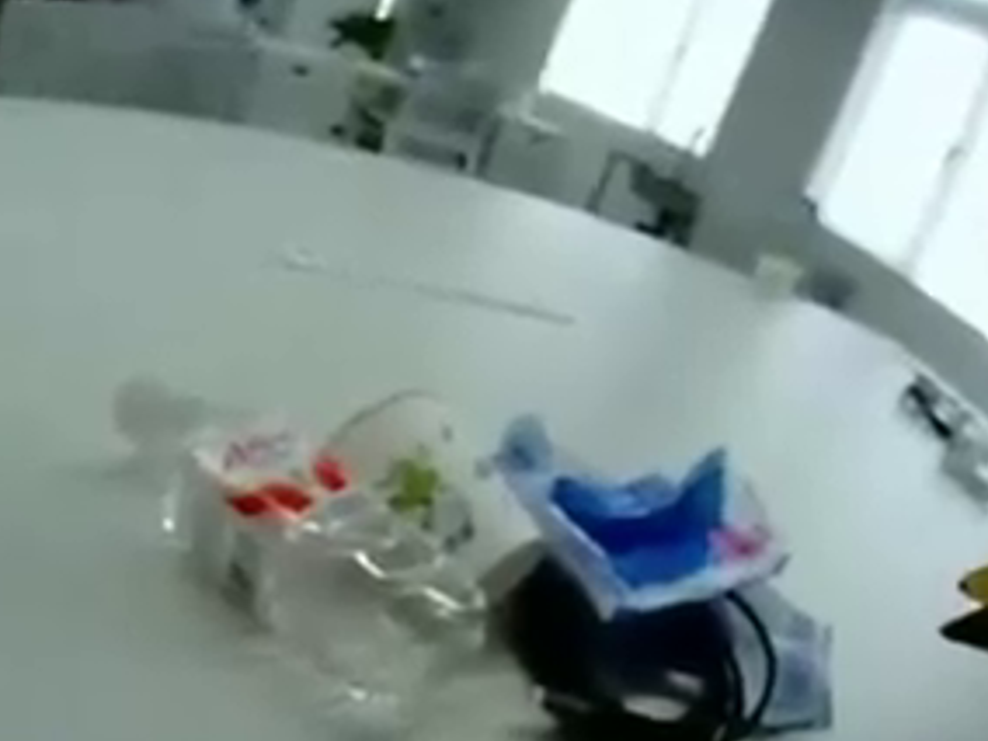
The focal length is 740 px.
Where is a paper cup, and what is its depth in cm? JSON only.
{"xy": [405, 447], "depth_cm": 28.6}
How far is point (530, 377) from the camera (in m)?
0.539
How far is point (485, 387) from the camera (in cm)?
50.0
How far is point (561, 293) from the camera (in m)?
0.759
